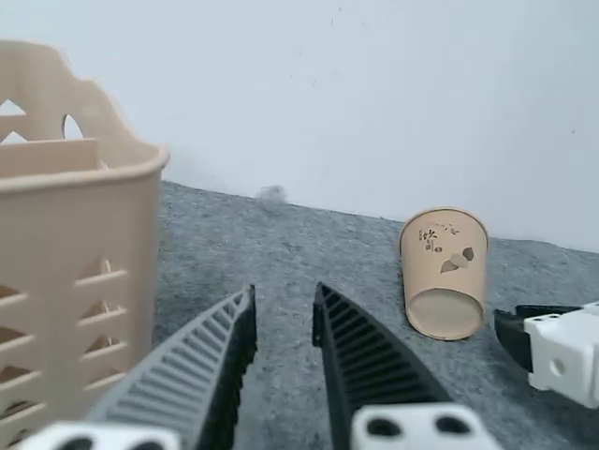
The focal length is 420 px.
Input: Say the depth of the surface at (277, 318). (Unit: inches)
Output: Around 9.8 in.
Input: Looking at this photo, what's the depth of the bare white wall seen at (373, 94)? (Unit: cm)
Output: Around 35.4 cm.
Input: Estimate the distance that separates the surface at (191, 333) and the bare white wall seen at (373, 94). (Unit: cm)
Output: Around 29.9 cm.
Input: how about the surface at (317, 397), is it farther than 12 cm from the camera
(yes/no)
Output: Yes.
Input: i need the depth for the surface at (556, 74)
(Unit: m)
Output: Around 0.338 m.
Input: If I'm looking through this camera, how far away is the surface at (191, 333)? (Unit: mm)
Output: Around 104 mm.
